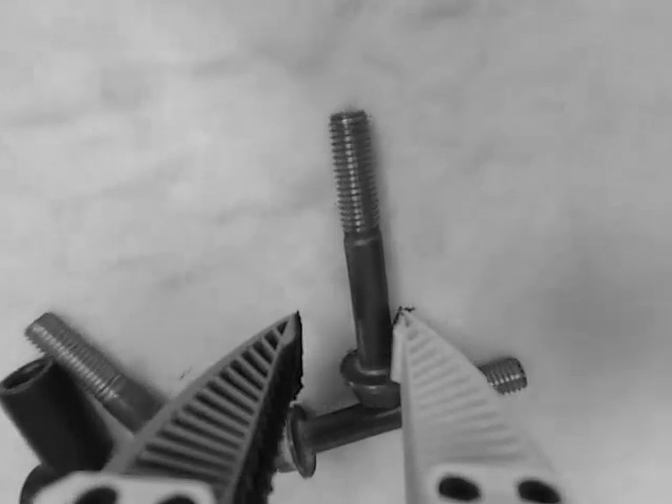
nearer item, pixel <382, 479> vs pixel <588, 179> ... Pixel <588, 179>.
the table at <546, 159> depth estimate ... 0.113 m.
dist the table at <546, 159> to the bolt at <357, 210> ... 0.046 m.
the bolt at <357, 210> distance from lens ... 0.118 m.
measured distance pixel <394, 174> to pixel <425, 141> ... 0.011 m.
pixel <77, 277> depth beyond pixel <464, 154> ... 0.020 m.
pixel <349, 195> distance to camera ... 0.117 m.
